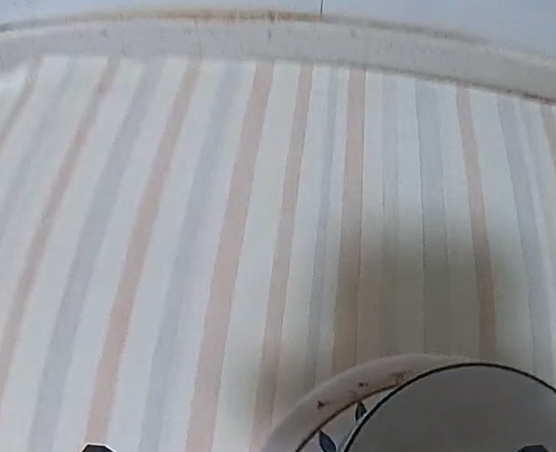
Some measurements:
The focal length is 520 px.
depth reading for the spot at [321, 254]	0.335m
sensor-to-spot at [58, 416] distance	0.276m
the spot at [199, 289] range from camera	0.321m
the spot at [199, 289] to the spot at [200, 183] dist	0.082m
